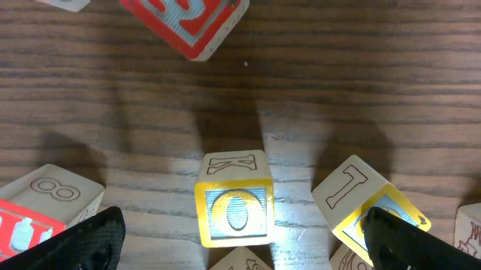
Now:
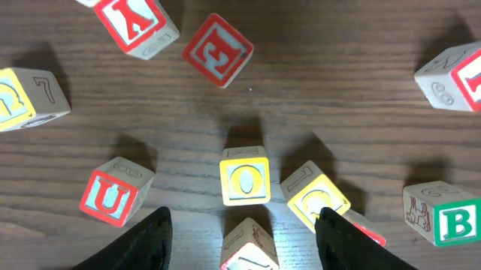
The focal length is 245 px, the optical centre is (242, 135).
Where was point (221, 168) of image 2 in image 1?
[196, 193]
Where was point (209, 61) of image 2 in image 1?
[170, 10]
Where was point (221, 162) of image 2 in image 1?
[197, 183]
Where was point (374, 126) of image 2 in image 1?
[429, 122]
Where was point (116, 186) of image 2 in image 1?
[28, 220]
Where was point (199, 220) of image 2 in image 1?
[173, 248]
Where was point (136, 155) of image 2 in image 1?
[75, 162]
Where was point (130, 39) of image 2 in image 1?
out of view
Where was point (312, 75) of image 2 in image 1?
[343, 42]
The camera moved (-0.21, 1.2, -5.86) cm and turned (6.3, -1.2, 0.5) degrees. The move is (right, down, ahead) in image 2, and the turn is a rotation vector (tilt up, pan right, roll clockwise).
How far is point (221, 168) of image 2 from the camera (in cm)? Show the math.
In image 1: (196, 193)
Lens distortion: small
With the camera's turn undone = (196, 193) rotated by (-6.3, 1.2, -0.5) degrees = (201, 222)
Shift in y = 222 - 168 = 54 px
Pixels from centre = 222 - 135 = 87 px
Depth = (focal length · move down - pixels from centre · move ahead) / shift = (245 · 1.2 - 87 · (-5.86)) / 54 = (294 - (-509.82)) / 54 = 803.82 / 54 = 14.9 cm
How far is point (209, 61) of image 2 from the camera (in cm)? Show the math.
In image 1: (170, 10)
Lens distortion: small
With the camera's turn undone = (170, 10) rotated by (-6.3, 1.2, -0.5) degrees = (178, 43)
Shift in x = 178 - 209 = -31 px
Pixels from centre = 178 - 242 = -64 px
Depth = (focal length · move right - pixels from centre · move ahead) / shift = (245 · (-0.21) - (-64) · (-5.86)) / (-31) = (-51.45 - 375.04) / (-31) = -426.49 / (-31) = 13.8 cm
